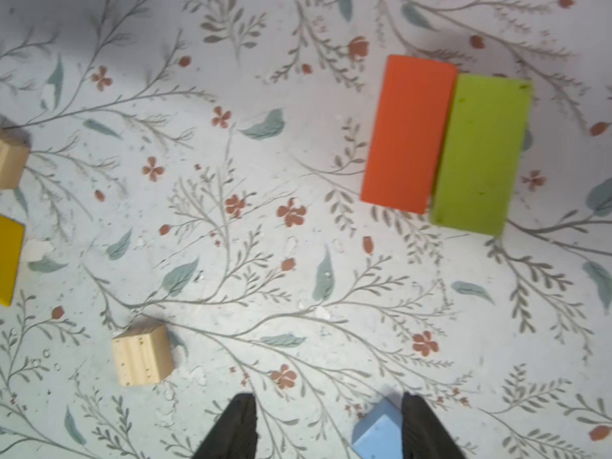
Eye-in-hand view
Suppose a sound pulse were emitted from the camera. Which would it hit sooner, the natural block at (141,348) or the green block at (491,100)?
The green block.
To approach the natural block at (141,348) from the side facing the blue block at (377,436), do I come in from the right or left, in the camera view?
Right.
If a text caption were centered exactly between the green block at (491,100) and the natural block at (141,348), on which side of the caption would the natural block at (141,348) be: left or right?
Left.
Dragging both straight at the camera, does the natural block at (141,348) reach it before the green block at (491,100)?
No.
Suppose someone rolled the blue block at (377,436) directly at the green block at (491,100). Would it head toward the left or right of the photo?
Right.
